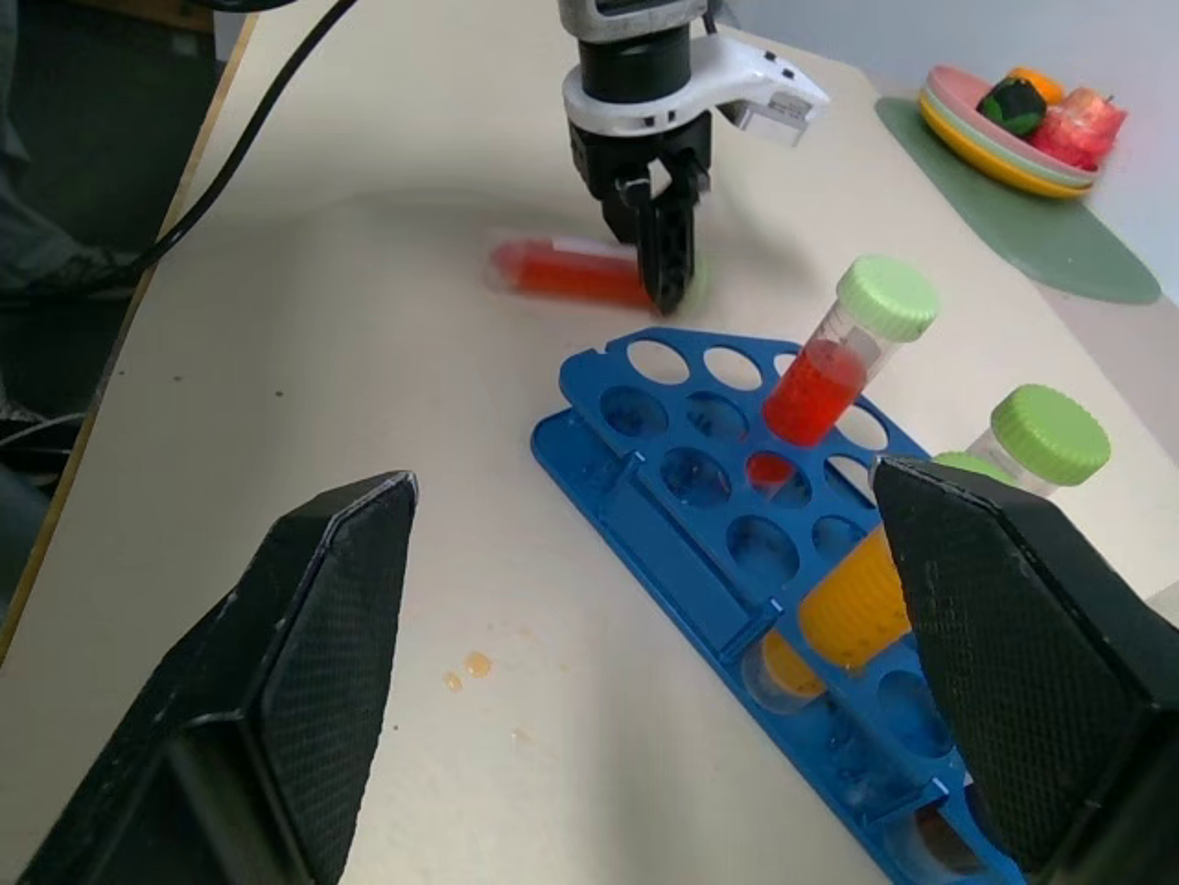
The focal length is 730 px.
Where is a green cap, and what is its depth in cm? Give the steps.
Pixel: (890, 299)
Edges: (851, 267), (926, 327)
Apparent span = sqrt((926 - 851)^2 + (327 - 267)^2) = 96 px
Physical span: about 3.2 cm
Distance = focal length * physical span / apparent span = 730 * 3.2 / 96 = 24.3 cm
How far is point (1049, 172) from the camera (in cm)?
64.8
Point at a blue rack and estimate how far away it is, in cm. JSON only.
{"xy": [649, 456], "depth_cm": 26.9}
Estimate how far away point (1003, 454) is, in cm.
22.3
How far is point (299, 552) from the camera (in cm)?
7.1
